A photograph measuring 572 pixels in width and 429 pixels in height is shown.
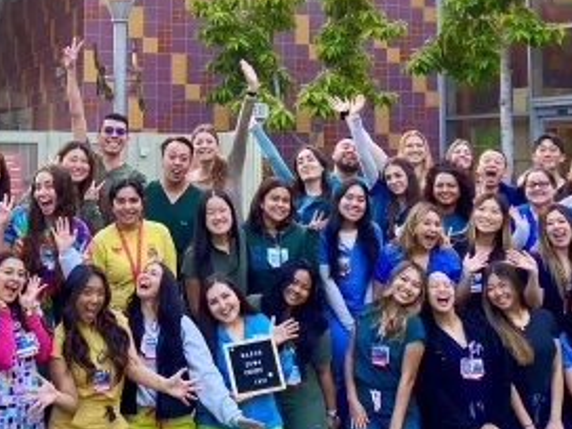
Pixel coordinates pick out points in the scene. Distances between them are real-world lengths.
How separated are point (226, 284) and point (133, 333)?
590 millimetres

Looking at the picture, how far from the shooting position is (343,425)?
5.84m

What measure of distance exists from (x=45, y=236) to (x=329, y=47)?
1072 cm

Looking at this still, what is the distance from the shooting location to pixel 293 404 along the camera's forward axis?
18.7ft

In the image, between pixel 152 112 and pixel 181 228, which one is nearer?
pixel 181 228

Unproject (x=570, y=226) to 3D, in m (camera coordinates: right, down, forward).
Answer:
(1.72, 0.06, 6.04)

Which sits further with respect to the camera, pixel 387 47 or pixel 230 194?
pixel 387 47

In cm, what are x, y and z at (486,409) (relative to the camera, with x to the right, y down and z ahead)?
(114, 112, 569)

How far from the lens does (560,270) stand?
609 centimetres

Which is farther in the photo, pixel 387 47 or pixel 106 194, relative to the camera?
pixel 387 47

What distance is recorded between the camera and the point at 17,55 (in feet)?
72.8

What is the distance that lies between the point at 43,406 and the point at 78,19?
13.9m

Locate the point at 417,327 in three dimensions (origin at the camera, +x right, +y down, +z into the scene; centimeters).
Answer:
(74, 64, 559)

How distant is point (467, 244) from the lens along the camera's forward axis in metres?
6.19

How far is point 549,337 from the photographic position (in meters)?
5.80

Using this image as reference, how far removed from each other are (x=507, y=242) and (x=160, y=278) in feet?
7.47

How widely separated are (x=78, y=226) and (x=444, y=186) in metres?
2.40

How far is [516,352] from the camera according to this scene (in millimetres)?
5670

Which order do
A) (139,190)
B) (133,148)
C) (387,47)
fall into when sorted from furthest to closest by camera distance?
(387,47) → (133,148) → (139,190)

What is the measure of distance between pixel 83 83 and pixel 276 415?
12.7m

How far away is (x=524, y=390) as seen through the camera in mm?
5810

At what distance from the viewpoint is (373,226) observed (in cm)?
608

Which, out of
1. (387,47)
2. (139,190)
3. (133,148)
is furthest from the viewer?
(387,47)
